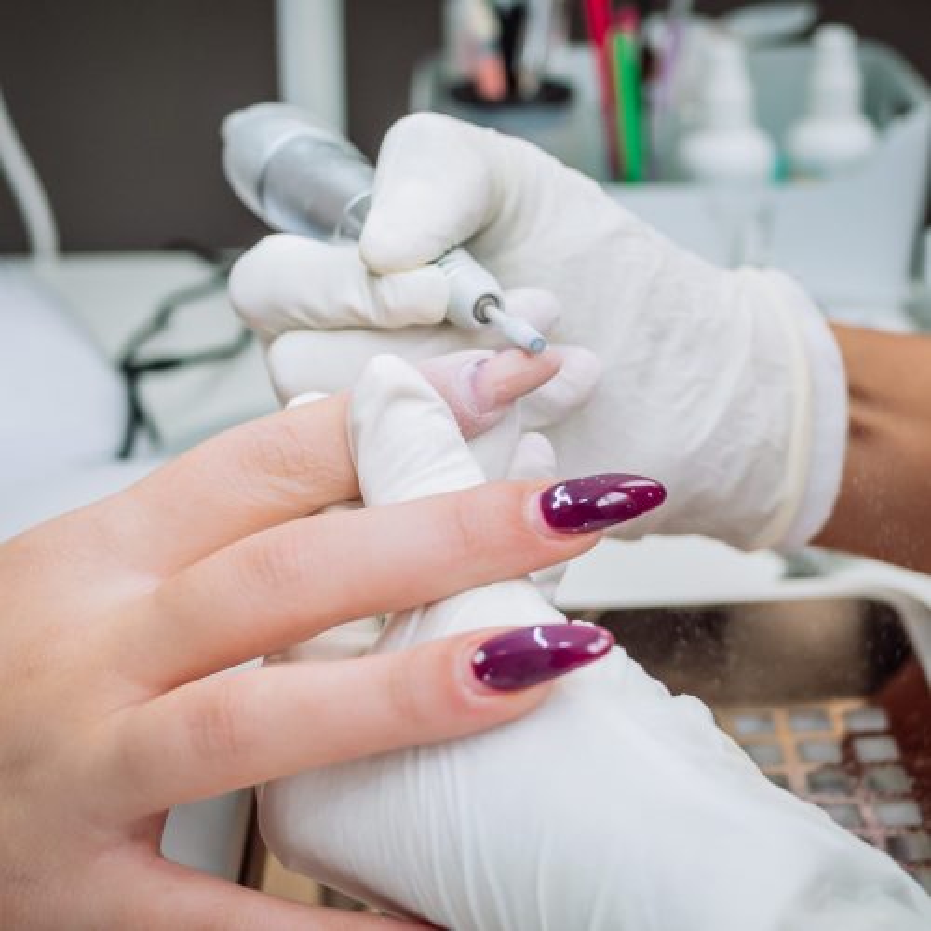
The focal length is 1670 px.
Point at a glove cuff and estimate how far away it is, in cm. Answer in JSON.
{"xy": [810, 419], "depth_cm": 42.9}
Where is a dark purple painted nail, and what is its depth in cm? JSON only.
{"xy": [539, 654], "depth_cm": 30.3}
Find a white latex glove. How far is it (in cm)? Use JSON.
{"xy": [617, 293], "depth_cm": 41.5}
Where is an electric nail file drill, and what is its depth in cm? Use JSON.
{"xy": [339, 202], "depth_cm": 38.8}
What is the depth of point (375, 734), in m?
0.308
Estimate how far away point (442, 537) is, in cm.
31.9
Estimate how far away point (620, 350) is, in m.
0.414
